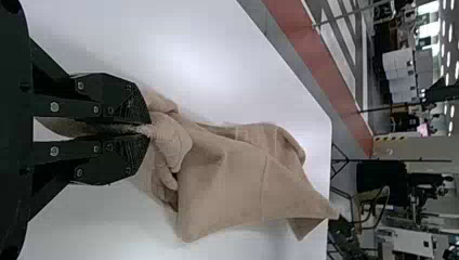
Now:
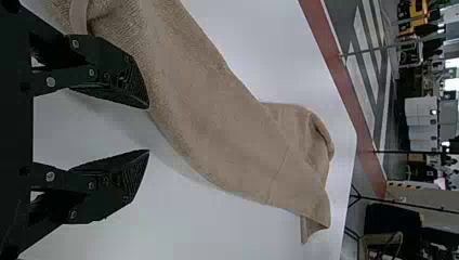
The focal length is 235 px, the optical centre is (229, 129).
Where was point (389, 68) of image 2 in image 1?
[364, 27]
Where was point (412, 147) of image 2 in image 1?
[394, 99]
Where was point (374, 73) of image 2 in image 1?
[349, 36]
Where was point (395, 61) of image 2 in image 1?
[369, 18]
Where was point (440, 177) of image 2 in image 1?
[421, 123]
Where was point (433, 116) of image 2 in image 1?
[410, 67]
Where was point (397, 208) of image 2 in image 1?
[382, 164]
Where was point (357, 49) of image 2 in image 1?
[331, 16]
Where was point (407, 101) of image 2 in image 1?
[384, 56]
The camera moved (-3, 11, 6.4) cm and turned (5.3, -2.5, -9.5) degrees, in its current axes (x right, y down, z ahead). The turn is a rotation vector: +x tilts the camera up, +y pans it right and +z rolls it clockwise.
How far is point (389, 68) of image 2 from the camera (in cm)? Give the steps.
Same point in image 1: (364, 27)
Lens distortion: small
Without the rotation = (364, 27) rotated by (-5.3, 2.5, 9.5) degrees = (387, 73)
Disparity in y = 73 - 68 = 5 px, too small to triangulate
Depth by eye ≈ 670.0 cm
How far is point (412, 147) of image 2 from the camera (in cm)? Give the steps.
Same point in image 1: (394, 99)
Lens distortion: small
Without the rotation = (394, 99) rotated by (-5.3, 2.5, 9.5) degrees = (410, 149)
Disparity in x = 410 - 412 = -2 px, too small to triangulate
Depth by eye ≈ 807.7 cm
